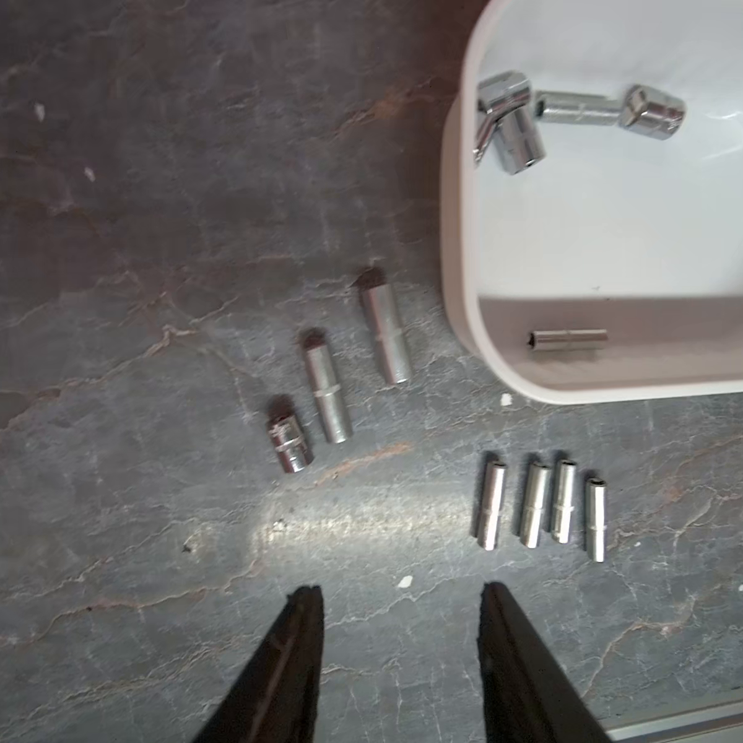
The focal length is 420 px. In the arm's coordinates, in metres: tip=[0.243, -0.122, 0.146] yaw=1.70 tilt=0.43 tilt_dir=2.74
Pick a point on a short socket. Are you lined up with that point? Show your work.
Short socket: pixel (286, 434)
Spot straight below the gripper: (343, 442)
Offset right in the image ~ -0.029 m
Offset up in the image ~ 0.009 m
Image right, in the arm's axes = (cos(yaw), sin(yaw)) = (cos(1.70), sin(1.70)) = (-0.129, 0.992)
Image up, in the arm's axes = (-sin(yaw), cos(yaw)) = (-0.992, -0.129)
Move = offset right * image right + offset up * image up = -0.029 * (-0.129, 0.992) + 0.009 * (-0.992, -0.129) = (-0.005, -0.030) m
Target = tip + move = (0.243, -0.122) + (-0.005, -0.030) = (0.238, -0.152) m
Length of the move = sqrt((-0.005)**2 + (-0.030)**2) = 0.030 m
Lined up (within 0.02 m)? 0.030 >= 0.02, so no
